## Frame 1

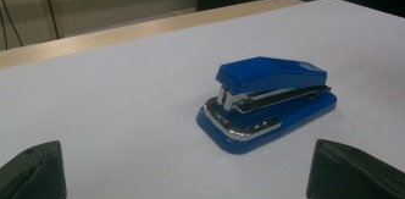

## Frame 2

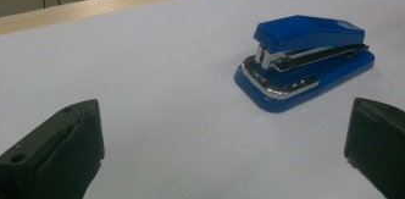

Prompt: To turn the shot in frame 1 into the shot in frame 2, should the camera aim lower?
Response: yes

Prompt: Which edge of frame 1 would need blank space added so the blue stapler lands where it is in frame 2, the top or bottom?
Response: bottom

